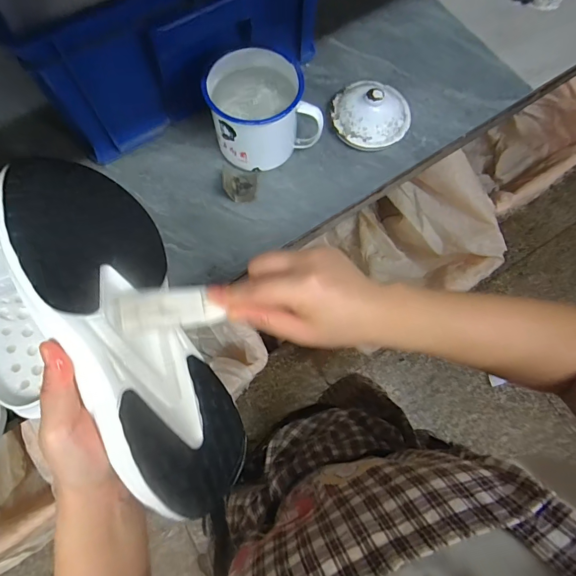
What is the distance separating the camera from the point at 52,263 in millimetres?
247

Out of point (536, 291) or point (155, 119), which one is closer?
point (155, 119)

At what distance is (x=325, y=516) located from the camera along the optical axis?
24.1cm

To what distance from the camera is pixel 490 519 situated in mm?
197

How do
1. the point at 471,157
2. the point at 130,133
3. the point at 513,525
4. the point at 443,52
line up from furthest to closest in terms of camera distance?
the point at 471,157 > the point at 443,52 > the point at 130,133 > the point at 513,525

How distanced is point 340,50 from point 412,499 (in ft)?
1.896

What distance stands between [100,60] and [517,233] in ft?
5.299

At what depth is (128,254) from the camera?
0.952 feet

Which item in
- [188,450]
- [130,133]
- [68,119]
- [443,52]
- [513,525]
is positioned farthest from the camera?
[443,52]

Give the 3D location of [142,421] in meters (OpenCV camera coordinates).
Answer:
(-0.092, 0.085, 0.247)

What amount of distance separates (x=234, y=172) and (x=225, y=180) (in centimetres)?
2.7

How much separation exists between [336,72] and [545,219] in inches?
55.31

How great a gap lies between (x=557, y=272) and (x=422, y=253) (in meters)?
0.790

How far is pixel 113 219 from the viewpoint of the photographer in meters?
0.299

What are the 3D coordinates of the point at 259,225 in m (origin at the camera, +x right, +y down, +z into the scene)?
(-0.034, -0.076, 0.472)

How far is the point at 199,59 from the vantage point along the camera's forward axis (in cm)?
44.6

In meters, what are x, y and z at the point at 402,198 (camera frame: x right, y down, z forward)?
(0.305, -0.238, 1.039)

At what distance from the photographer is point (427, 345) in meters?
0.310

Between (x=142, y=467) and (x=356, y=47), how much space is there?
597 millimetres

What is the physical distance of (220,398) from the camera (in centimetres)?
29.5

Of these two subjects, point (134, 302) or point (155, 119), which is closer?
point (134, 302)

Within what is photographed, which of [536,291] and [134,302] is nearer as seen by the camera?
[134,302]

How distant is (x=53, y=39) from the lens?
1.121 ft
